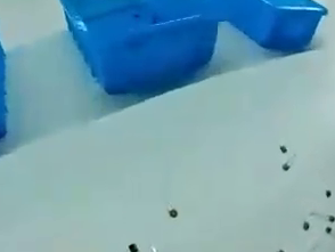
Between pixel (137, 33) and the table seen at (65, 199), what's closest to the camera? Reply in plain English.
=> Comparing pixel (137, 33) with the table seen at (65, 199), the nearer to the camera is the table seen at (65, 199).
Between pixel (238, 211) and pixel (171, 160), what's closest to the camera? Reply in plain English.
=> Comparing pixel (238, 211) with pixel (171, 160), the nearer to the camera is pixel (238, 211).
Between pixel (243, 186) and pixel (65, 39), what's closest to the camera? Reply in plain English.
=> Comparing pixel (243, 186) with pixel (65, 39), the nearer to the camera is pixel (243, 186).
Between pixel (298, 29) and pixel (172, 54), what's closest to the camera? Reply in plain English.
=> Comparing pixel (298, 29) with pixel (172, 54), the nearer to the camera is pixel (172, 54).
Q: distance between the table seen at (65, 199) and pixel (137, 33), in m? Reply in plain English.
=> Taking depth into account, the table seen at (65, 199) and pixel (137, 33) are 0.123 metres apart.
